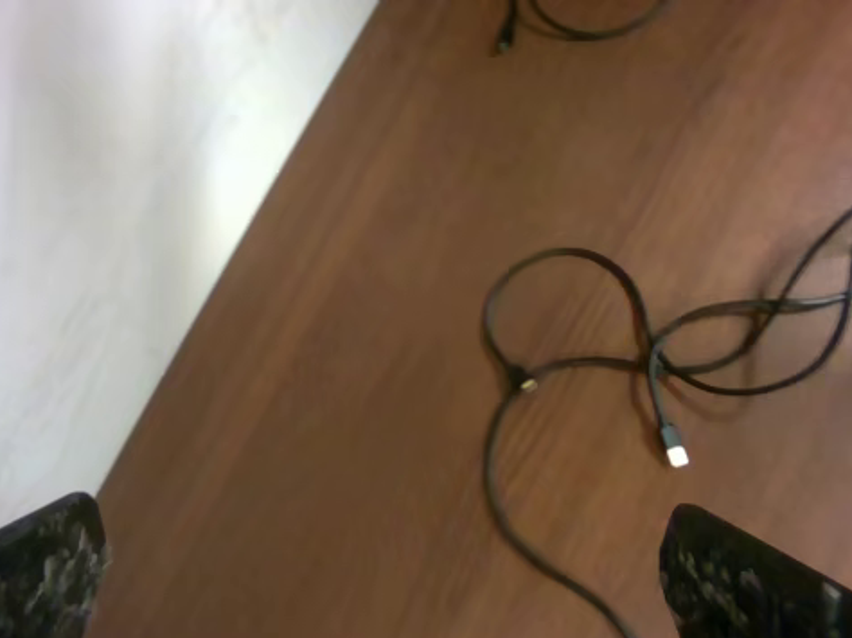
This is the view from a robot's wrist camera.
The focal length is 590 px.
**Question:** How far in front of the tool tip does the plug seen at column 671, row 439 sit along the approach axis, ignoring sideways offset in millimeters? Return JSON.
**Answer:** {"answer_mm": 309}

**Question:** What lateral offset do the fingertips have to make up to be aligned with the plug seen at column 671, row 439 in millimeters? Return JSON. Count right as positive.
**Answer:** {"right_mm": 222}

